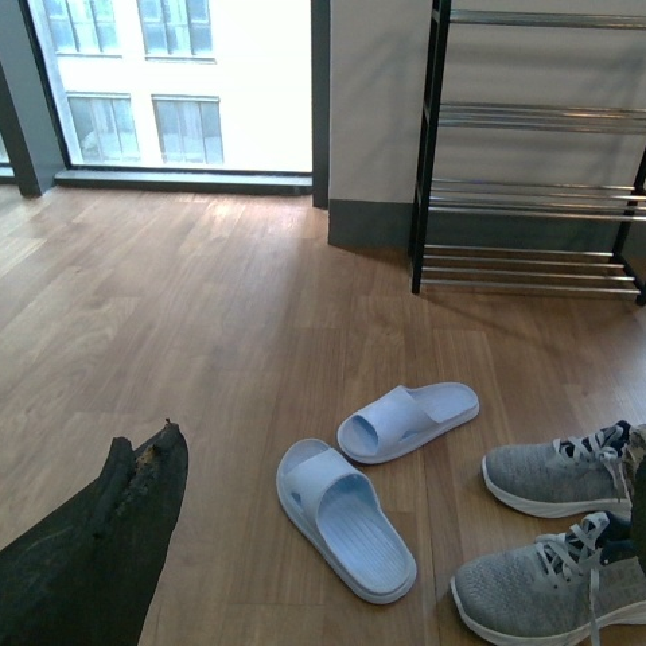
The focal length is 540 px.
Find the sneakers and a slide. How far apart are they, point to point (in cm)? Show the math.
Sneakers: at (555, 471), depth ≈ 68.1 cm
Slide: at (346, 517), depth ≈ 64.6 cm
Gap in the image plane ≈ 26.9 cm
Depth gap = 68.1 − 64.6 = 3.5 cm
Distance = √(gap in the image plane² + depth gap²) = √(26.9² + 3.5²) = 27.1 cm
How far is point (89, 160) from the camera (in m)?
1.743
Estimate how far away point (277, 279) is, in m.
1.207
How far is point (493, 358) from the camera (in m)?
0.968
